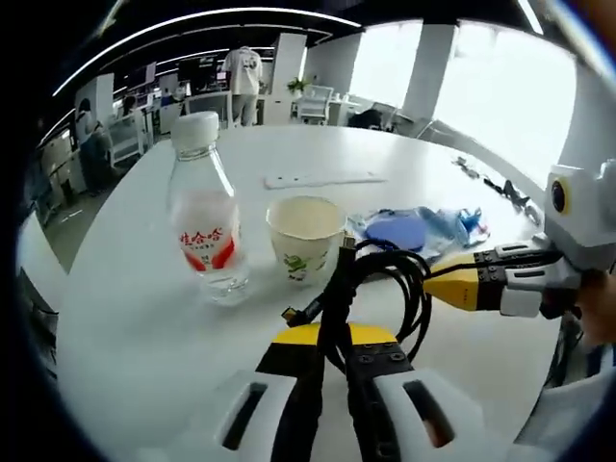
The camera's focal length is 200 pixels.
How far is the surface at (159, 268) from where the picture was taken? About 7.8 inches.
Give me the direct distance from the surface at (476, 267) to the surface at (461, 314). About 5.5 inches.
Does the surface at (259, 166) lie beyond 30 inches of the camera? No.
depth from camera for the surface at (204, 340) Roughly 6.1 inches from the viewpoint.
